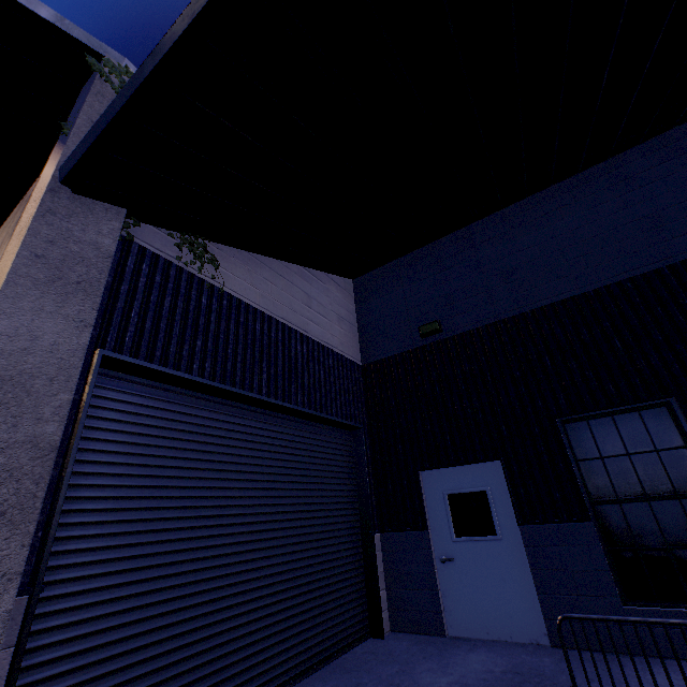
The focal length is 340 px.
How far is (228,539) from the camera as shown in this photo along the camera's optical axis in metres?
4.17

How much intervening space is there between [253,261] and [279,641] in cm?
549

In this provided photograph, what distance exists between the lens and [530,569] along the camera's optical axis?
5.15 metres

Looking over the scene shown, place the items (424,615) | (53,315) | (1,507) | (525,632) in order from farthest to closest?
(424,615)
(525,632)
(53,315)
(1,507)

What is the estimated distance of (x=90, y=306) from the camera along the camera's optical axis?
131 inches

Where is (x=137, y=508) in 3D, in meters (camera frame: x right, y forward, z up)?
(-2.08, 3.47, -1.66)

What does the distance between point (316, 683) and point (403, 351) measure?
553 centimetres

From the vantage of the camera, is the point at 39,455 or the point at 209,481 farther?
the point at 209,481

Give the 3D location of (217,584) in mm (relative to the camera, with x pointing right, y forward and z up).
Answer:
(-1431, 3896, -2734)

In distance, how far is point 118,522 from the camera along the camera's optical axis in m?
3.29

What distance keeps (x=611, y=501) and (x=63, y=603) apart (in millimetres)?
6572

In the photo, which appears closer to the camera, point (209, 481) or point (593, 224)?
point (209, 481)

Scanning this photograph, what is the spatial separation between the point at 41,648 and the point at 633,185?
9.74 metres

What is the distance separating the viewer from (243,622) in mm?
4008

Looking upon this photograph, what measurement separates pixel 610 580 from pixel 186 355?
6.35 meters

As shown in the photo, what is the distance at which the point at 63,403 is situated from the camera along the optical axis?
115 inches

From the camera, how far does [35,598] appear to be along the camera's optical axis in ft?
8.21

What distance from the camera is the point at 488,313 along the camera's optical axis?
269 inches

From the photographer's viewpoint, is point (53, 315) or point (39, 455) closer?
point (39, 455)

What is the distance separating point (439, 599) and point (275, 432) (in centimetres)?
390

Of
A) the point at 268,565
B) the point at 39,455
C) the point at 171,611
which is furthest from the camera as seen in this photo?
the point at 268,565

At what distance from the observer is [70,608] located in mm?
2830

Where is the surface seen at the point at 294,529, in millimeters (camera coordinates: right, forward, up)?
(-725, 5098, -2764)
